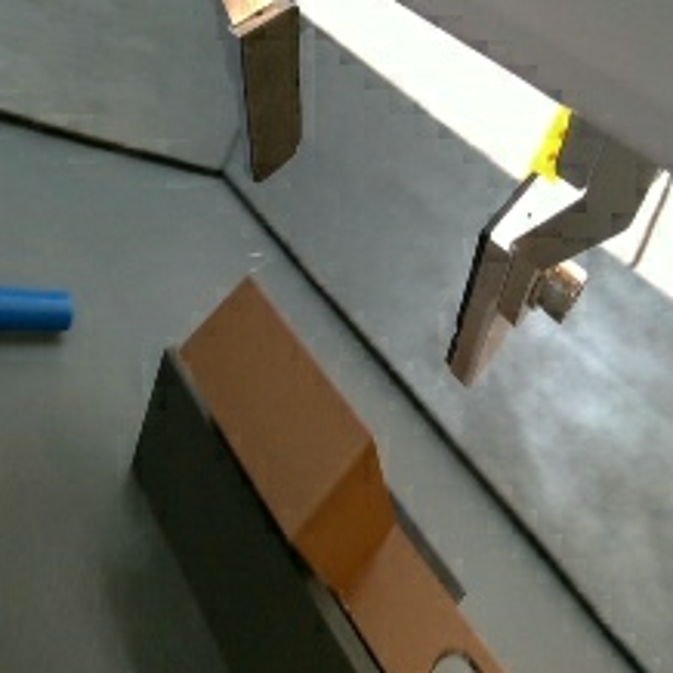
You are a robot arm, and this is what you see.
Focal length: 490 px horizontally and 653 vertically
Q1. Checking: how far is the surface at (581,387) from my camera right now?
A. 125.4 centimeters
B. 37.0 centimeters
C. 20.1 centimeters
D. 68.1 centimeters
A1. B. 37.0 centimeters

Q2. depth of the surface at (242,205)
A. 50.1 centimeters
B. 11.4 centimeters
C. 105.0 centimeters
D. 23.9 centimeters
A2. A. 50.1 centimeters

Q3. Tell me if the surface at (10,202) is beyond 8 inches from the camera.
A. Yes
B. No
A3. A. Yes

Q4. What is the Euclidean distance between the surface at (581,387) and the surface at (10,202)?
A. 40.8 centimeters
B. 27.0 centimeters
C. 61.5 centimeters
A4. A. 40.8 centimeters

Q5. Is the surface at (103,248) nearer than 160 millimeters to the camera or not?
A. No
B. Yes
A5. A. No

